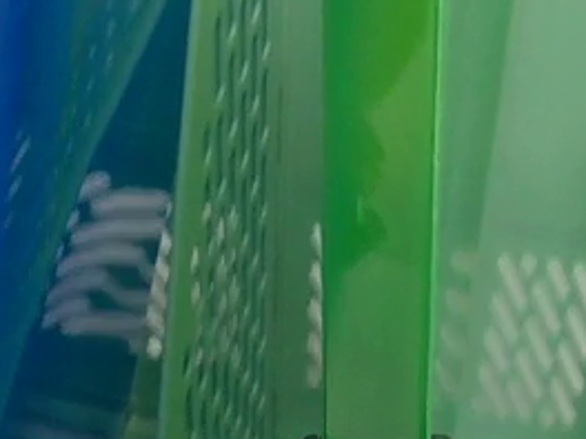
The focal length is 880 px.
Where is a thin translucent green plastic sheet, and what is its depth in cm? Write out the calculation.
Location: (380, 118)
Edge pixels: (325, 317), (429, 317)
Size in the image = 429 - 325 = 104 px
Actual size ≈ 1.2 cm
Depth = focal length * actual size / size in the image = 880 * 1.2 / 104 = 10.2 cm
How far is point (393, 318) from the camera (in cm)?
10.1
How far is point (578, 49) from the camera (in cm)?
28.5
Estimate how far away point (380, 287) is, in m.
0.10
